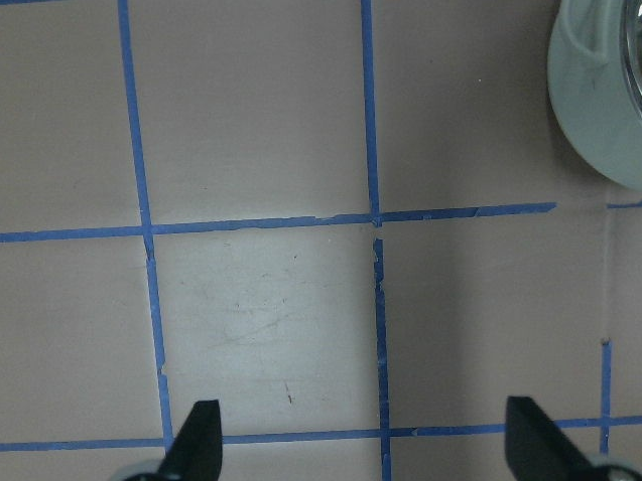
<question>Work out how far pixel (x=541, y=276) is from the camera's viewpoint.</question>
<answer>19.2 inches</answer>
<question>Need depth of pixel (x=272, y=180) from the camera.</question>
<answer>18.9 inches</answer>
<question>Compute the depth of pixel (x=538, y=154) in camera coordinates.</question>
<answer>18.5 inches</answer>
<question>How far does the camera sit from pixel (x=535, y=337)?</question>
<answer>19.5 inches</answer>
